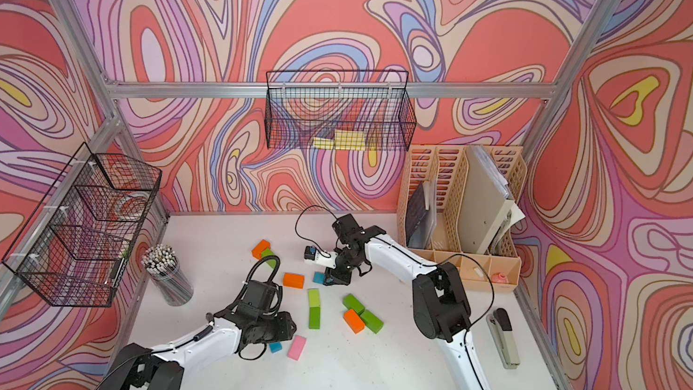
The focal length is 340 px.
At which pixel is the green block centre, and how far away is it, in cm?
(314, 314), 97.4 cm
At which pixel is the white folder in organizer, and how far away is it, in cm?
(487, 209), 88.3 cm
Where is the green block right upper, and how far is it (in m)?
(350, 301), 0.988 m
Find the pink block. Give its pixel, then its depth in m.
(297, 343), 0.920 m
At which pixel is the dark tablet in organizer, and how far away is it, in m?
(420, 223), 1.060 m
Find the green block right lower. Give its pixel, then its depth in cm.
(374, 323), 93.9 cm
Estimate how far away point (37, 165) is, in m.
0.706
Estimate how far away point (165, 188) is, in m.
1.184
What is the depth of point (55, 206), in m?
0.716
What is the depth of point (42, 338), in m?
0.717
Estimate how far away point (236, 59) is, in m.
0.878
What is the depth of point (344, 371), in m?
0.876
